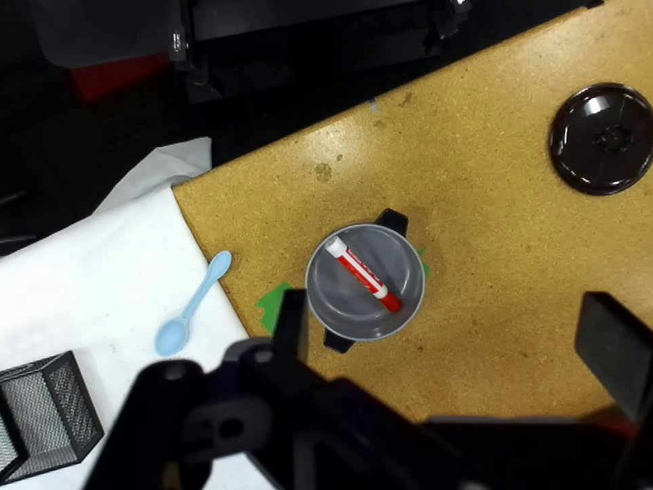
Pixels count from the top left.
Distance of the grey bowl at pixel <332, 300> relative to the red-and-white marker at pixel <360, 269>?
roughly 7.0 centimeters
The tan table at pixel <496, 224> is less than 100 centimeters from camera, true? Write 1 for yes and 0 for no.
1
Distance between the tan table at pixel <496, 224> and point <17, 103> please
roughly 125.2 centimeters
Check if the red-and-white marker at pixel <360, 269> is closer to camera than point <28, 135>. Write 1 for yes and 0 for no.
1
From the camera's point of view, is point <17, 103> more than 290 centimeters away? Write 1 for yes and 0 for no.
0
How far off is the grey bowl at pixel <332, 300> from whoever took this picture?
roughly 57.3 centimeters
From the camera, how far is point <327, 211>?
roughly 56.0 centimeters
